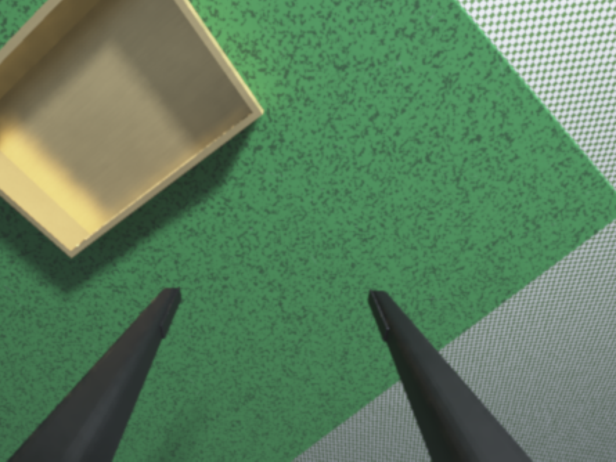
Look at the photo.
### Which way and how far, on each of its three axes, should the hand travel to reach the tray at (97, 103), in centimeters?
10.1 centimeters left; 5.9 centimeters up; 9.2 centimeters forward

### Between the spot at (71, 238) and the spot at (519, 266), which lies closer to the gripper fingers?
the spot at (71, 238)

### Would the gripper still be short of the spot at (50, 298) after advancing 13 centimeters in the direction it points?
no

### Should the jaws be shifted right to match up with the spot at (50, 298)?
no

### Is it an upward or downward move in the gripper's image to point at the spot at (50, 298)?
down

